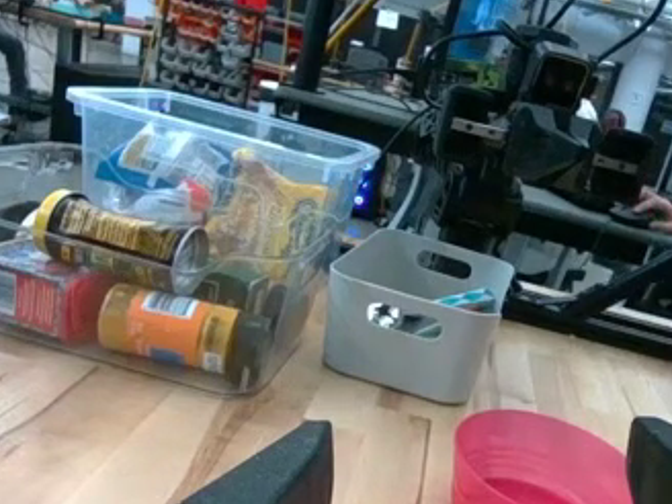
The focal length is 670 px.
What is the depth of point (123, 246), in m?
0.447
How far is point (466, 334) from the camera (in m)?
0.509
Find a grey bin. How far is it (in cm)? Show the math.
Pixel: (425, 363)
Endpoints: (328, 289), (491, 337)
Size in the image = √((491 - 328)² + (337 - 289)²) = 170 px
Real size ≈ 13.2 cm
Depth = focal length · real size / size in the image = 670 · 13.2 / 170 = 52.0 cm
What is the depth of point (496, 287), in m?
0.669
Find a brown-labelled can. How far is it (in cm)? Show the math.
Pixel: (152, 253)
Endpoints: (35, 218), (203, 264)
Size in the image = √((203 - 35)² + (264 - 218)²) = 174 px
Real size ≈ 11.6 cm
Depth = focal length · real size / size in the image = 670 · 11.6 / 174 = 44.7 cm
